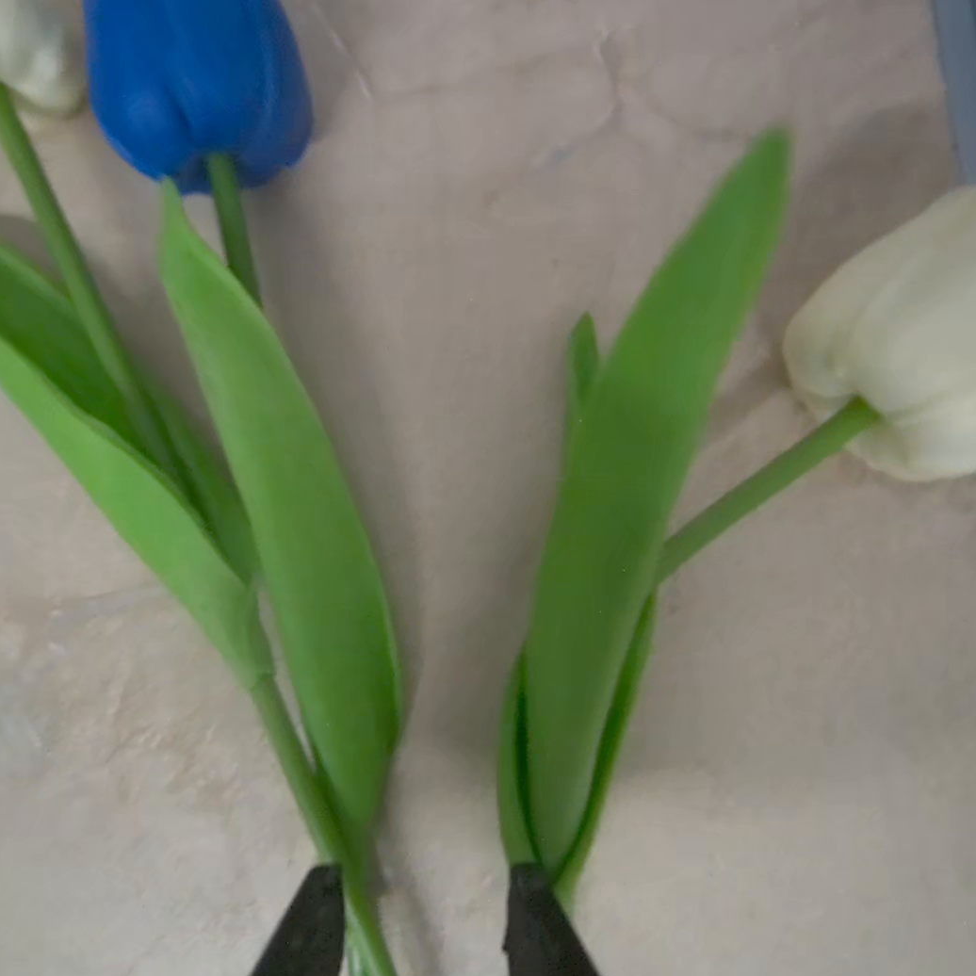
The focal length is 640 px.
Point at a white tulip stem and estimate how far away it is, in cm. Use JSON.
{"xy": [853, 418], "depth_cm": 10.5}
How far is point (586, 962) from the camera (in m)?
0.075
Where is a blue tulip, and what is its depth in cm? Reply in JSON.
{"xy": [200, 84], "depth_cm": 9.5}
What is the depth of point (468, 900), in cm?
12.1
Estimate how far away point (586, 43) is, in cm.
12.4
